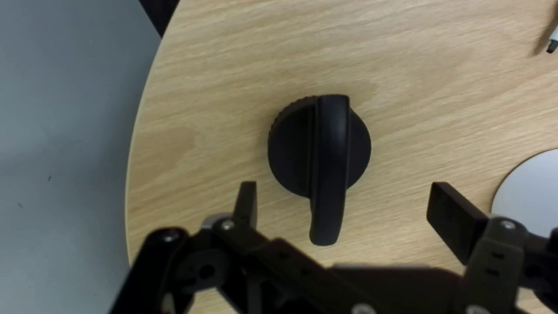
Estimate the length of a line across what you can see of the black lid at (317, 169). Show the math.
Actual size ≈ 6.5 cm
Opposite edges: (286, 188), (370, 140)
Size in pixels = √((370 - 286)² + (188 - 140)²) = 97 px
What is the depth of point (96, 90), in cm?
42.4
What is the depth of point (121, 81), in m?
0.485
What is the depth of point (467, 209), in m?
0.128
